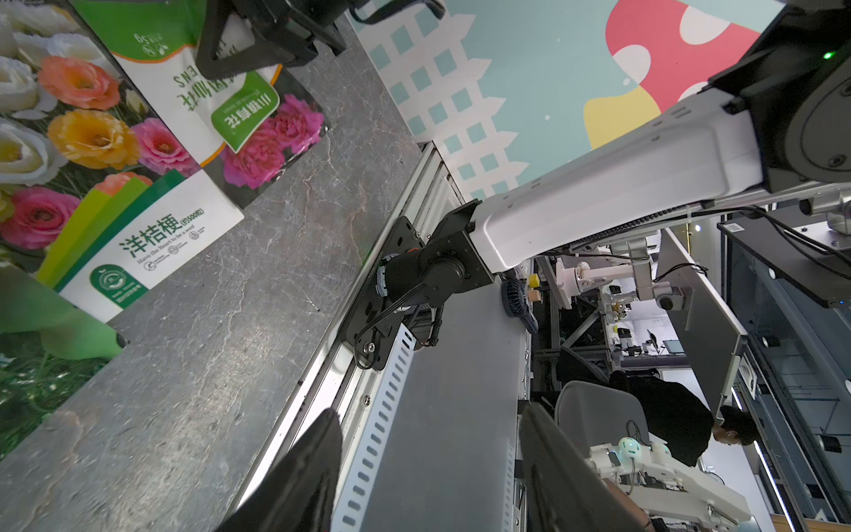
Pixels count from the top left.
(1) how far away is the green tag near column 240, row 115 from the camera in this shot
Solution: 24.6 cm
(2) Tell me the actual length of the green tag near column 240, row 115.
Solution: 5.8 cm
